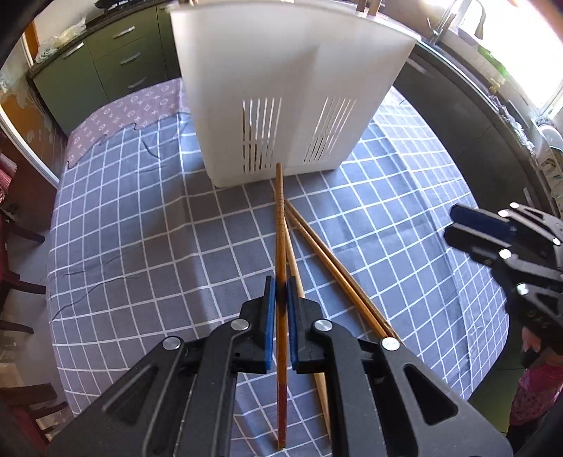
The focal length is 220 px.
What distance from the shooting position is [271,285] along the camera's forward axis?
0.114 metres

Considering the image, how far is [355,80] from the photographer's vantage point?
0.348 ft

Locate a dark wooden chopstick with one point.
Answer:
(280, 217)

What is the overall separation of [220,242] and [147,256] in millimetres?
69

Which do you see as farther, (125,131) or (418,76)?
(418,76)

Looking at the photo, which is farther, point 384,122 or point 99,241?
point 384,122

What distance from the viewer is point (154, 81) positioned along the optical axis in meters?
1.117

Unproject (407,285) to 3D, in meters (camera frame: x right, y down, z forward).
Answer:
(0.127, 0.055, 0.183)

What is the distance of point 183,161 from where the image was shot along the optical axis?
7.92 inches

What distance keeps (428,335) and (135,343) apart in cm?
27.9

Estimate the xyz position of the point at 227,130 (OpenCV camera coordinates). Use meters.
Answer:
(-0.033, -0.065, 0.127)

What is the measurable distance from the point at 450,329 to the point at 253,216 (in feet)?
0.828

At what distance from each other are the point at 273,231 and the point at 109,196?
182mm

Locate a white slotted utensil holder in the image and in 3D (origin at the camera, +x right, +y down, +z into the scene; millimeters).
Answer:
[281, 91], at (1, -80, 107)

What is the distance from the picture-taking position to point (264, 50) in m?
0.077

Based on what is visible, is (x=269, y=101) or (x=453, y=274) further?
(x=453, y=274)

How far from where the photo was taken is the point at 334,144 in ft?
0.568

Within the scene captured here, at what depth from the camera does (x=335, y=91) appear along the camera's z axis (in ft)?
0.374

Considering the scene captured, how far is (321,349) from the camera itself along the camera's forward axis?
0.071m
